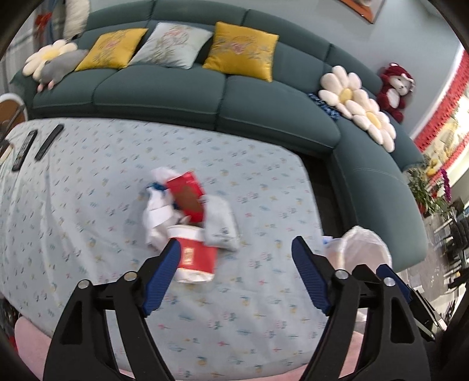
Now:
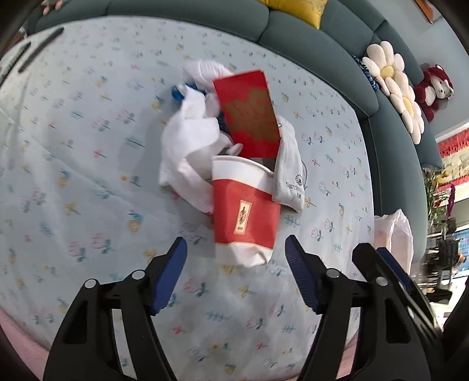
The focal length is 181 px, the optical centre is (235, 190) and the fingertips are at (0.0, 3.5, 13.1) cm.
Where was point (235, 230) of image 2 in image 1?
[183, 263]
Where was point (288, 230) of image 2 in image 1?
[229, 263]
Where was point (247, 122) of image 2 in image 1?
[188, 203]
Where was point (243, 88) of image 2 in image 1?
[182, 184]
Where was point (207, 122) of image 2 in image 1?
[164, 208]
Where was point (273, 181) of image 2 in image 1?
[204, 234]
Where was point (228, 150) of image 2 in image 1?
[181, 220]
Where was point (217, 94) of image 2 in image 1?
[170, 189]
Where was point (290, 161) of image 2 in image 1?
[215, 221]
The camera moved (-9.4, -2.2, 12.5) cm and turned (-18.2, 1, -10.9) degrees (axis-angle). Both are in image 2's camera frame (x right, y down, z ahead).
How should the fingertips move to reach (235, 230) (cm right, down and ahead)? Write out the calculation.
In image 1: (183, 263)
Lens distortion: too large to triangulate
Depth ≈ 14.2 cm
Right of the camera = (x - centre x) × depth / focal length = (235 - 235) × 14.2 / 181 = 0.0 cm
Down from the camera = (y - centre y) × depth / focal length = (230 - 190) × 14.2 / 181 = 3.1 cm
From the fingertips = (right, down, depth) - fingertips = (0.0, 3.1, 14.2) - (0.0, 3.5, 13.1) = (0.0, -0.4, 1.1) cm
Is that point where the fingertips would close? maybe
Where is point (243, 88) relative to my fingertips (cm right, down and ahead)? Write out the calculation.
In image 1: (182, 184)
Lens distortion: too large to triangulate
Depth ≈ 14.4 cm
Right of the camera ≈ 0.7 cm
Down from the camera ≈ -9.2 cm
From the fingertips = (right, down, depth) - fingertips = (0.7, -9.2, 14.4) - (0.0, 3.5, 13.1) = (0.7, -12.7, 1.3) cm
Is that point where the fingertips would close? no
